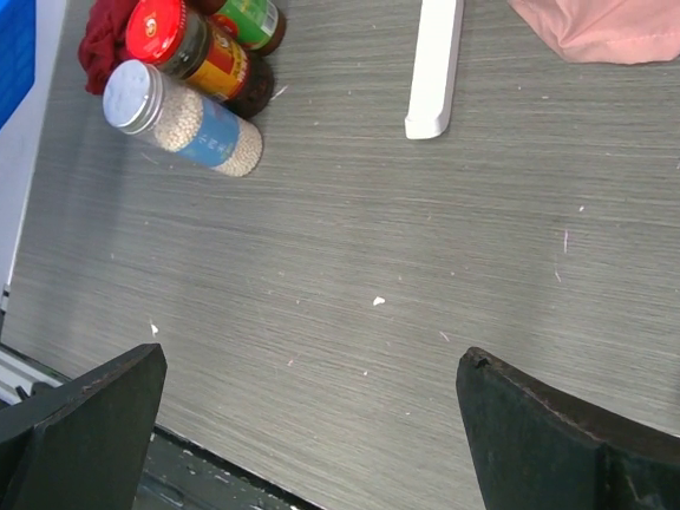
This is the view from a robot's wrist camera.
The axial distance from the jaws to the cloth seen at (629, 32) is 0.271 metres.
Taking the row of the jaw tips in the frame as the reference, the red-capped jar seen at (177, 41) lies above it.
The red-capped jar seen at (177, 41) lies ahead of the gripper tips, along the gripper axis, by 0.340 metres.
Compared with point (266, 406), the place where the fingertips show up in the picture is higher.
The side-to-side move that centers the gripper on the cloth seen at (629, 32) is 0.217 metres to the right.
